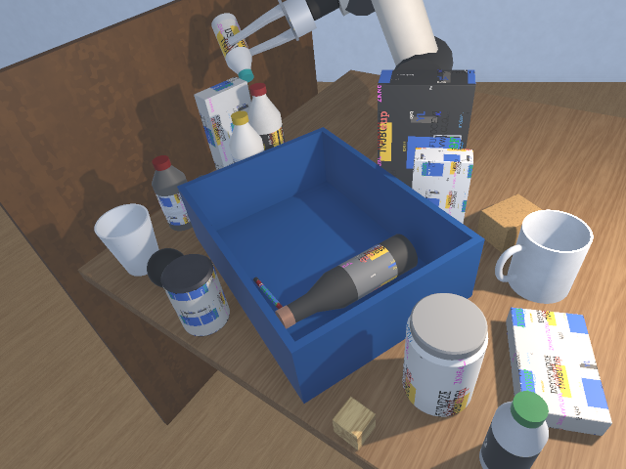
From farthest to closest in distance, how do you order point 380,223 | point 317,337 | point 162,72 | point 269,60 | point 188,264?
point 269,60 → point 162,72 → point 380,223 → point 188,264 → point 317,337

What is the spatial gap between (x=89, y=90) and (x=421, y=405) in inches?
31.95

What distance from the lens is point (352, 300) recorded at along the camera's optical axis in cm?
64.6

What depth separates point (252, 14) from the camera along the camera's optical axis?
44.20 inches

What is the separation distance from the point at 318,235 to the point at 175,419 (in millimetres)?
980

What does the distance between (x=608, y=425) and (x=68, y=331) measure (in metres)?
1.808

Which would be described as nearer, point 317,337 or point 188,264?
point 317,337

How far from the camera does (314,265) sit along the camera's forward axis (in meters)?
0.742

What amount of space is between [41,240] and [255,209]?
0.433 metres

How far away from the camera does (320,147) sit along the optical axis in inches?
33.77

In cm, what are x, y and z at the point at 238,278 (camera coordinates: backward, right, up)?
(-59.4, -10.2, -6.0)

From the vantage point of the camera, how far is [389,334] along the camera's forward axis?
1.933 feet

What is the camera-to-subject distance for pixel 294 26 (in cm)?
87.9

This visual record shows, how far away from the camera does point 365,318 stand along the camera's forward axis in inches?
20.86

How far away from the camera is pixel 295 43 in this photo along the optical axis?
1.297m

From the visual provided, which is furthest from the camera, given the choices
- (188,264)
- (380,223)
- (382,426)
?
(380,223)

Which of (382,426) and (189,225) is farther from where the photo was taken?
(189,225)

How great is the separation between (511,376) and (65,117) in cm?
87.2

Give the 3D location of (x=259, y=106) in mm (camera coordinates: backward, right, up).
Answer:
(-823, -100, 242)

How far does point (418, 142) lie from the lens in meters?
0.782

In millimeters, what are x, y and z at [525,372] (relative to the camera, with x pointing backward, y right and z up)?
(-532, 259, -168)

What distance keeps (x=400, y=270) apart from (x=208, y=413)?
1.035 metres
